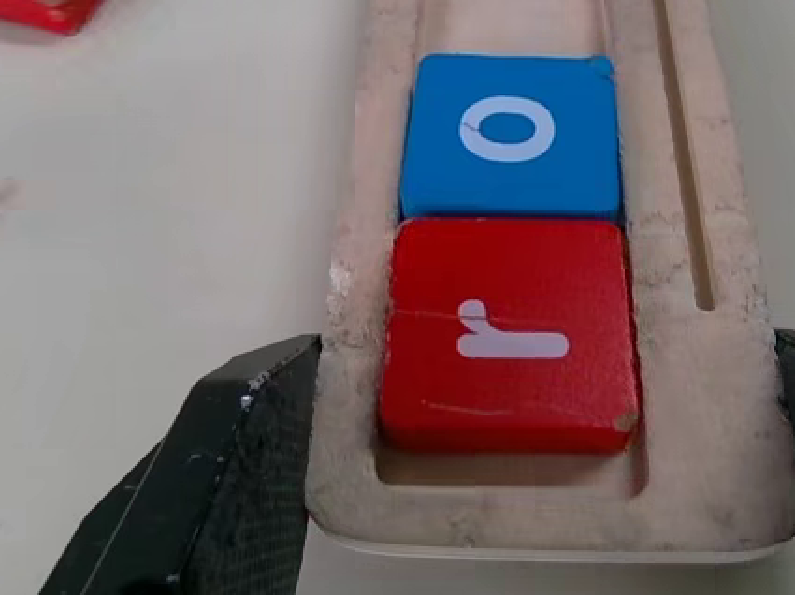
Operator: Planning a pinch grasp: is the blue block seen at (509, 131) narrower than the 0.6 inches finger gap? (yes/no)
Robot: no
